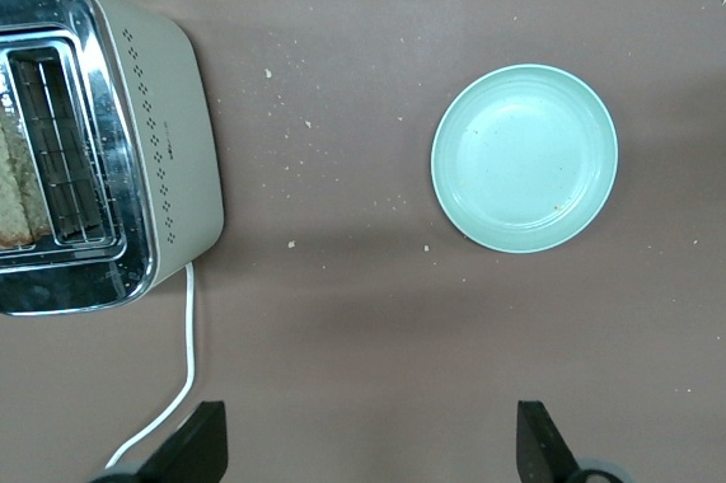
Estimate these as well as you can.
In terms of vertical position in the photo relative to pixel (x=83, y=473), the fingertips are further up.
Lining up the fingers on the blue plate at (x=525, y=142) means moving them 140 mm to the right and 118 mm up.
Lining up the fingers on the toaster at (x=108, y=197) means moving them 205 mm to the left and 65 mm up.
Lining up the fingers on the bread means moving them 264 mm to the left and 54 mm up.
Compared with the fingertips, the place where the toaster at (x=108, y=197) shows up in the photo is higher.
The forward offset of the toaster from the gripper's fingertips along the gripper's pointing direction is 197 mm.
